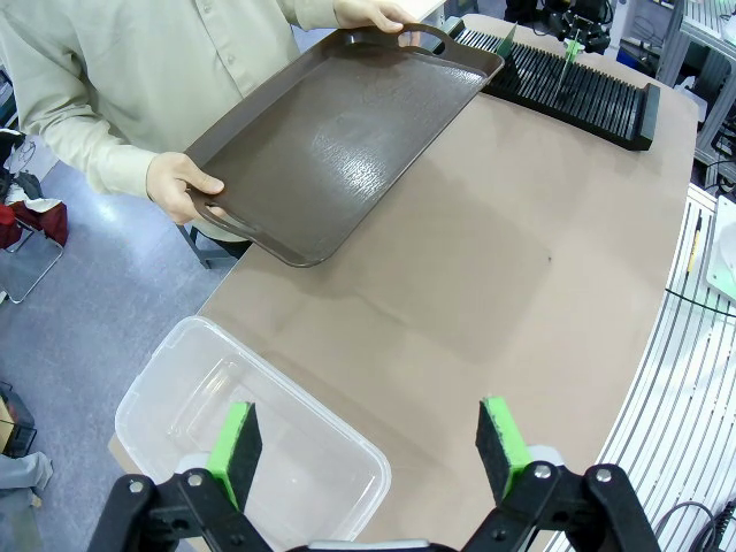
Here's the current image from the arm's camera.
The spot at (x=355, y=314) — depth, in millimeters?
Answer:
572 mm, roughly.
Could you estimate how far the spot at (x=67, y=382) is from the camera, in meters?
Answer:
I'd estimate 1.535 m.
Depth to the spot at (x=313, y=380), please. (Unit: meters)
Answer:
0.542 m or so.
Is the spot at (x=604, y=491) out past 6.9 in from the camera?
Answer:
no
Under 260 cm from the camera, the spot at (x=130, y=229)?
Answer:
yes
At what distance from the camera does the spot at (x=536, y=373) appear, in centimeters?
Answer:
Estimated at 49.9 cm.
